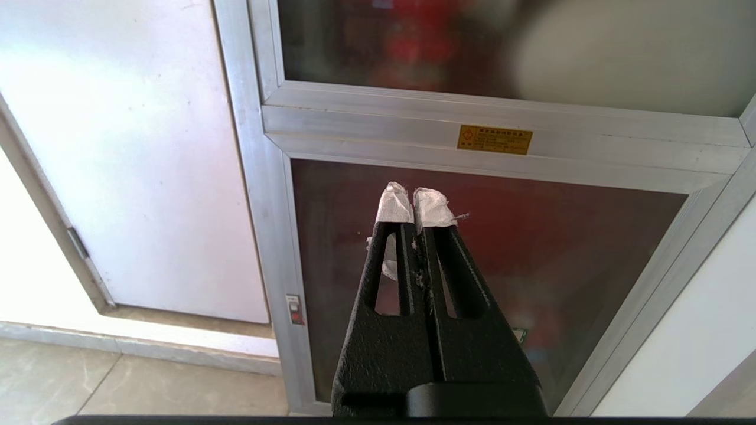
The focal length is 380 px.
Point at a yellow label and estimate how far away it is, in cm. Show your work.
Location: (508, 140)
Edge pixels: (459, 136), (529, 143)
Apparent size = √((529 - 459)² + (143 - 136)²) = 70 px
Physical size ≈ 9.3 cm
Depth = focal length · physical size / apparent size = 380 · 9.3 / 70 = 50.5 cm
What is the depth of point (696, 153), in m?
0.47
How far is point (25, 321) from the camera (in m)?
1.26
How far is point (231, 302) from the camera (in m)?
1.13
